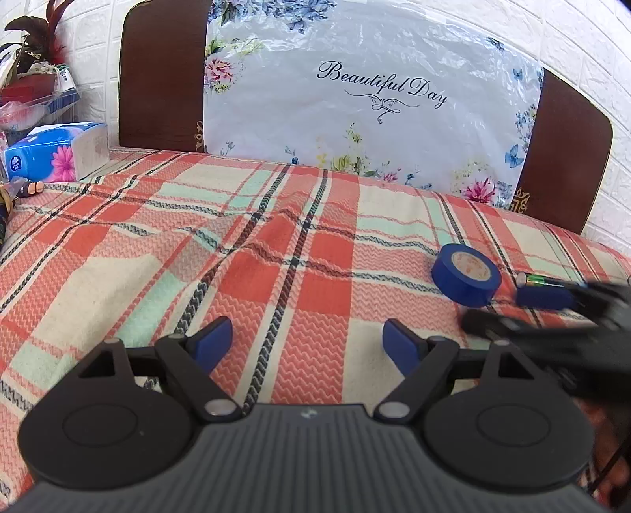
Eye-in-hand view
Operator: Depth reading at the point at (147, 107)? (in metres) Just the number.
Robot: 0.365
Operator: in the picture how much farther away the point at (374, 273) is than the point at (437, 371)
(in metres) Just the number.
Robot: 0.131
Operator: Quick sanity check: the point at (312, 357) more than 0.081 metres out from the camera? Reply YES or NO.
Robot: YES
